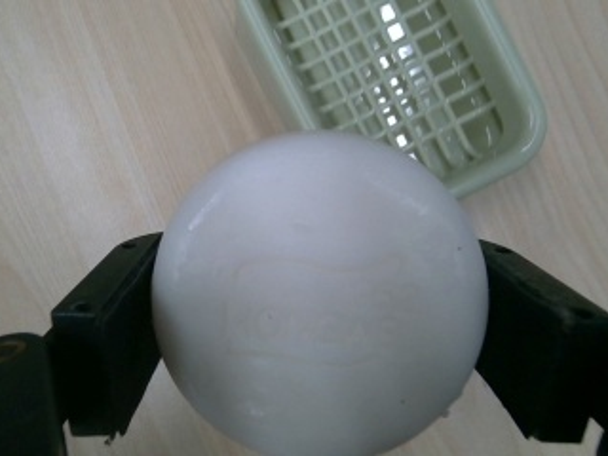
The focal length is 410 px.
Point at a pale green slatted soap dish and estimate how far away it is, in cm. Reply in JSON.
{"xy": [399, 71], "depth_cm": 17.2}
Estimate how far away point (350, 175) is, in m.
0.07
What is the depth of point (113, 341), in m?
0.07
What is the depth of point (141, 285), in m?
0.08
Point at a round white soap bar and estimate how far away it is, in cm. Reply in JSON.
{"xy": [320, 274], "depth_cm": 6.5}
